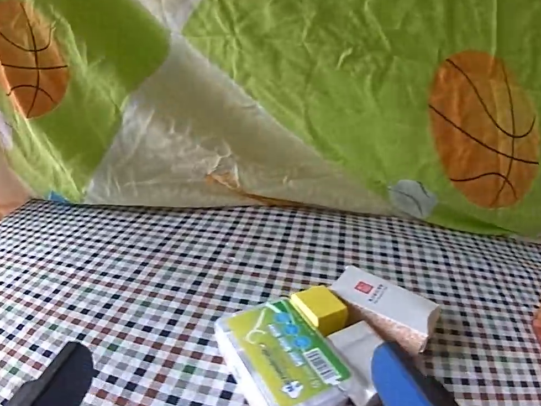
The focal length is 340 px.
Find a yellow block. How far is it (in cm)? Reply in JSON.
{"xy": [320, 309], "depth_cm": 19.8}
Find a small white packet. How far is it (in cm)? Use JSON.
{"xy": [357, 357], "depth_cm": 17.3}
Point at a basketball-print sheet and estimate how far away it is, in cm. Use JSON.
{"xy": [296, 63], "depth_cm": 26.7}
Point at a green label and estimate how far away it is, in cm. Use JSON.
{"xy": [285, 362], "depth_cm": 16.8}
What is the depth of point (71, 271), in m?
0.283
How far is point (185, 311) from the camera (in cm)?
24.2
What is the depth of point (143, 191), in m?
0.366
